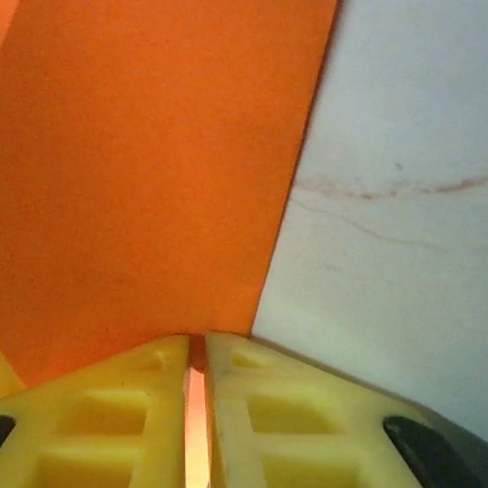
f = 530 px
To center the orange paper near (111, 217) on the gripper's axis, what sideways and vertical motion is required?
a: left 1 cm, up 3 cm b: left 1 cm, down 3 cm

a

